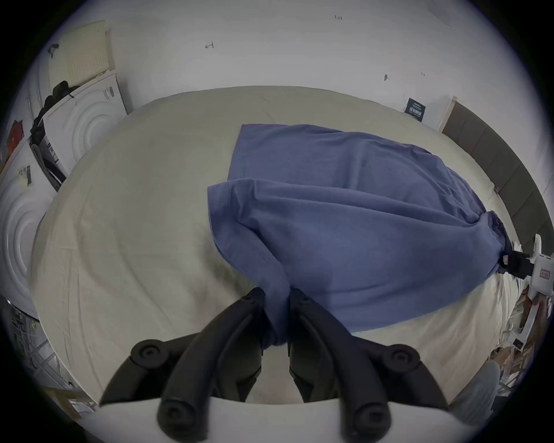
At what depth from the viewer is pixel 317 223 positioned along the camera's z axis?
0.542ft

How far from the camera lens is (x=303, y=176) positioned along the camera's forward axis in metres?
0.200

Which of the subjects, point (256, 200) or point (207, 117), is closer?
point (256, 200)

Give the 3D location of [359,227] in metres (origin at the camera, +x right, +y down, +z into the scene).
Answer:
(0.091, 0.005, 0.167)

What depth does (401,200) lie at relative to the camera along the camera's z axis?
0.637 ft

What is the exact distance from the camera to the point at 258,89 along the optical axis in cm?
55.9

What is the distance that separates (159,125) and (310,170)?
0.446 metres

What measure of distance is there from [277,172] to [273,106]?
12.05 inches

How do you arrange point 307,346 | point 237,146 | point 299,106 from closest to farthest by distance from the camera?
point 307,346 → point 237,146 → point 299,106

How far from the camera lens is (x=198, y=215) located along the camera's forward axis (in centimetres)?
16.5

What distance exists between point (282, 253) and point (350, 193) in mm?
108

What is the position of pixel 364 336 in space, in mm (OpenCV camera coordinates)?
(89, 118, 126)

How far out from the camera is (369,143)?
0.830 ft

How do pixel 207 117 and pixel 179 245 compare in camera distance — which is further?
pixel 207 117

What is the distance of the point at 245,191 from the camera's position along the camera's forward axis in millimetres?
171

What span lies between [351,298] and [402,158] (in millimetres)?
284

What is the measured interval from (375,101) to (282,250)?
1.091 m

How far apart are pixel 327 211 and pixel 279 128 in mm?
192

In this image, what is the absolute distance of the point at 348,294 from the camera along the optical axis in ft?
0.472

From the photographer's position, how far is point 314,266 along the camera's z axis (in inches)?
5.99

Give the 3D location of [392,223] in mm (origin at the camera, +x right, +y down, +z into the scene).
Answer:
(143, 2, 171)

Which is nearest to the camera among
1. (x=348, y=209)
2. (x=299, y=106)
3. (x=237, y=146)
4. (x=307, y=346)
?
(x=307, y=346)
